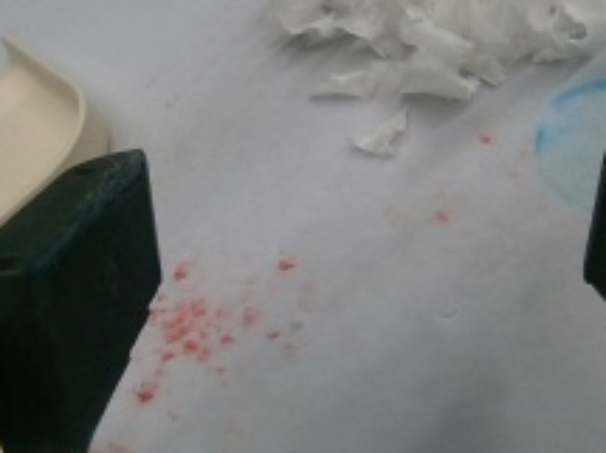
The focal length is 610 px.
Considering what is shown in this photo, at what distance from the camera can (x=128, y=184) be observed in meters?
0.098

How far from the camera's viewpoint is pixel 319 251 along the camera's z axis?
173 millimetres

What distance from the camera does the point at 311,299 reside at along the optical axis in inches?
6.50

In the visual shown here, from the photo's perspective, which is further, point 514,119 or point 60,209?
point 514,119

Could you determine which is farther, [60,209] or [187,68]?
[187,68]

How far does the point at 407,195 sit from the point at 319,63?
0.069 m

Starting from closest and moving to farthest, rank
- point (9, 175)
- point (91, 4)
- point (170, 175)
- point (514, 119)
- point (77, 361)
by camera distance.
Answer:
point (77, 361) < point (514, 119) < point (170, 175) < point (9, 175) < point (91, 4)

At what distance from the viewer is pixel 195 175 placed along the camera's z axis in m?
0.204

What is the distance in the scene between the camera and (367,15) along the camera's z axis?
218mm

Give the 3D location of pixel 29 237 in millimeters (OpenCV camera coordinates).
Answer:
(-35, 1, 81)

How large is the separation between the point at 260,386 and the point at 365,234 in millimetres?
50

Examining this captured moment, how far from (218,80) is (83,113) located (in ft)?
0.164

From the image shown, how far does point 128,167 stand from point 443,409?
0.289 feet

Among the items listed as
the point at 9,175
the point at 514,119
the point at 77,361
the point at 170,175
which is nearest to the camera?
the point at 77,361

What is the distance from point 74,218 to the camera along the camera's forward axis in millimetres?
84

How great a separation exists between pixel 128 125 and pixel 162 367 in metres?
0.101

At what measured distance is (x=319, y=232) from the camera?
0.580ft

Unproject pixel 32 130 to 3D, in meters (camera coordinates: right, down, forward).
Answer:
(-0.102, -0.036, 0.239)

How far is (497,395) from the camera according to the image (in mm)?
137

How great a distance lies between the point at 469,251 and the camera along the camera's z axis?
0.159 m

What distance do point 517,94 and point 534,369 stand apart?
0.087 m

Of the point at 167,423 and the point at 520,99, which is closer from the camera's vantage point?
the point at 167,423

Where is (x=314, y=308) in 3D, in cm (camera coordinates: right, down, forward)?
(0.3, 2.2, 16.3)
